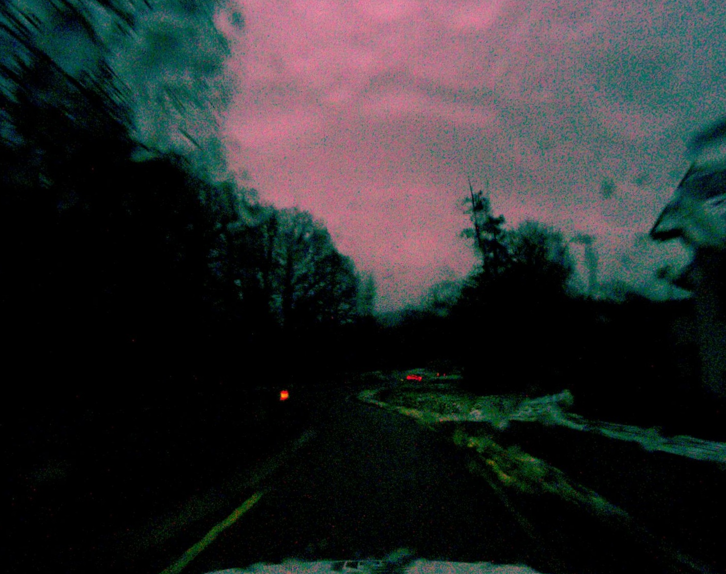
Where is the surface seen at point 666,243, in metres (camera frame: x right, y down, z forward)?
(10.09, -1.36, 16.76)

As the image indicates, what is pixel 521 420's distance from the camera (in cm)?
1527

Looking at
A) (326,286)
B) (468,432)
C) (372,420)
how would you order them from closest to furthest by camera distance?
(468,432), (372,420), (326,286)

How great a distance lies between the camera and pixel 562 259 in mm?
37279

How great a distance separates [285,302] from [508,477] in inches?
2777

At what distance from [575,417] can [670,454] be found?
22.9ft

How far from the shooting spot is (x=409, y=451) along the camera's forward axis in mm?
9776

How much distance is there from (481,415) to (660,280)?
9481 mm

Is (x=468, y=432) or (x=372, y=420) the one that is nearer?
(x=468, y=432)

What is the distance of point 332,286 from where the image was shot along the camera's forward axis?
74272 mm

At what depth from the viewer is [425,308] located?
4855 cm

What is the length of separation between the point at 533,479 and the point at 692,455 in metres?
3.44

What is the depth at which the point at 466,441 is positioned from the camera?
11.5 m

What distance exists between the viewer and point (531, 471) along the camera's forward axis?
271 inches

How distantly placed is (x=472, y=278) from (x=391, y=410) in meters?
15.4

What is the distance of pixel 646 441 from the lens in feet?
31.3

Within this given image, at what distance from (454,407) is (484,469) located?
15.4 m

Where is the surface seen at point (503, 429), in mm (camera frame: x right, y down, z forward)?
(4062, 3982, 13624)

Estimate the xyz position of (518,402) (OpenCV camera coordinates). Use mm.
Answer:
(7560, 5421, 23086)

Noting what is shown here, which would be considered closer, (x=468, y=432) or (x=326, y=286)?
(x=468, y=432)

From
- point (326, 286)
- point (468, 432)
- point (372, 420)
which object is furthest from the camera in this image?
point (326, 286)

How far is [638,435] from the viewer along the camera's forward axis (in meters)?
10.4
